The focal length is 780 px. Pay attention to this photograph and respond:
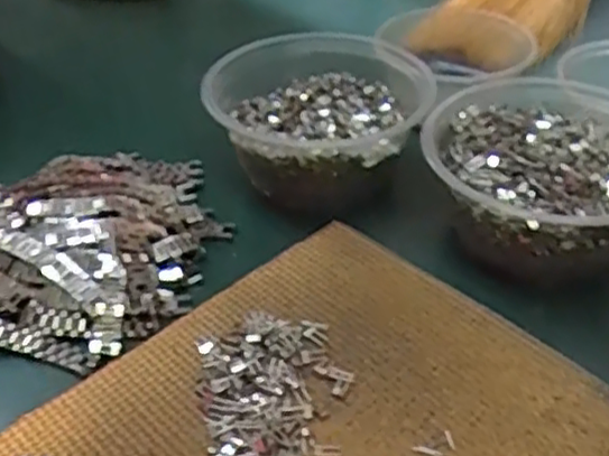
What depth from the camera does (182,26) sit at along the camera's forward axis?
2.280 feet

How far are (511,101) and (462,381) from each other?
0.569 ft

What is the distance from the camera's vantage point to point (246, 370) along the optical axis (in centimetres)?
35.2

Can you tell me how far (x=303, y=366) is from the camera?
35.8cm

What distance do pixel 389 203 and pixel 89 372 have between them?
0.660 feet

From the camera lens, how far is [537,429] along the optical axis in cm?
33.1

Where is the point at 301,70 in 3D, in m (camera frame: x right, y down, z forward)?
(-0.002, -0.104, 0.510)

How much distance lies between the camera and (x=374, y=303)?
1.283ft

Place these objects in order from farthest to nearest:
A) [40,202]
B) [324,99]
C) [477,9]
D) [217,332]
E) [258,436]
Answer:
[477,9], [324,99], [40,202], [217,332], [258,436]

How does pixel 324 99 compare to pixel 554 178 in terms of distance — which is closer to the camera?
pixel 554 178

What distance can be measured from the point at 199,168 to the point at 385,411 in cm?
22.0

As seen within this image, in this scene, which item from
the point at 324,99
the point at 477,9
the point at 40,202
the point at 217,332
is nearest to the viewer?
the point at 217,332

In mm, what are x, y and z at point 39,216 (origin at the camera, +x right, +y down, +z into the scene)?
(-142, -6, 422)

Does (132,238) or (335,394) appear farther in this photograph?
(132,238)

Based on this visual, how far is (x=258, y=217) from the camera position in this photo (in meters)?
0.459

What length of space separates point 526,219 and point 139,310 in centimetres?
19.6

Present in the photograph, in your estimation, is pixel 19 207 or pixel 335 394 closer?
pixel 335 394

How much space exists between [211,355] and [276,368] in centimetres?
3.1

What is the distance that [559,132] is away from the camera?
410 millimetres

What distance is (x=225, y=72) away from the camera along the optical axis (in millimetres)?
472

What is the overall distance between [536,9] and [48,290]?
414mm

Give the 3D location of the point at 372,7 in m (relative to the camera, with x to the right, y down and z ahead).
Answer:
(0.065, -0.211, 0.743)

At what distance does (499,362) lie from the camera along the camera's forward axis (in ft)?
1.180
